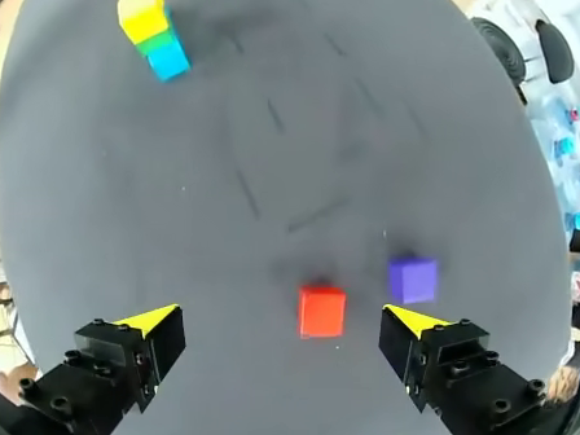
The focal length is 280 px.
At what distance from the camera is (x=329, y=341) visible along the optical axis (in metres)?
0.208

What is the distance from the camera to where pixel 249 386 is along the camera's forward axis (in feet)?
0.673

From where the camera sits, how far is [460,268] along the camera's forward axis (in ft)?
0.698

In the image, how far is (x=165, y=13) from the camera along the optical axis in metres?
0.145

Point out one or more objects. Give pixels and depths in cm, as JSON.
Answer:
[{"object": "purple cube", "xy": [412, 281], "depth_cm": 17.9}]

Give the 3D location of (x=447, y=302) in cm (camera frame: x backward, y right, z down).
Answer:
(-21.1, 14.3, 7.8)

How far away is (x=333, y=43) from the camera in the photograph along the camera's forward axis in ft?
0.720

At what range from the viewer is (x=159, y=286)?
0.205m

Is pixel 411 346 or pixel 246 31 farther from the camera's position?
pixel 246 31

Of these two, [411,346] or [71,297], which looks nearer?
[411,346]

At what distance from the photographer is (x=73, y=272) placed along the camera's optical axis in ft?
0.666

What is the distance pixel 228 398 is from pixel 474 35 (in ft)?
1.584

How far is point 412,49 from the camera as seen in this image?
0.221 metres

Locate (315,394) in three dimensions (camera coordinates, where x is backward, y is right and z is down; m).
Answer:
(-0.206, 0.022, 0.157)

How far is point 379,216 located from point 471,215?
9.7cm

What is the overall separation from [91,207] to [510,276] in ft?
1.389

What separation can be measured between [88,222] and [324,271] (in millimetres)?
218
